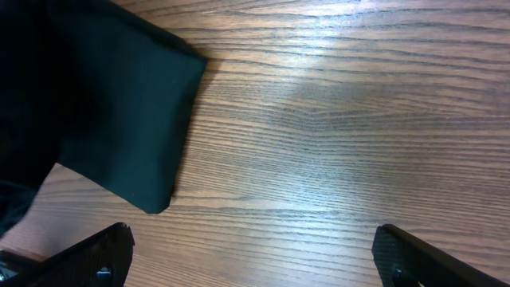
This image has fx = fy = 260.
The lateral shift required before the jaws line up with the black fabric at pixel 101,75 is 14.5 cm left.
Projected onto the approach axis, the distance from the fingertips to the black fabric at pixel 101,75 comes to 17.6 cm.
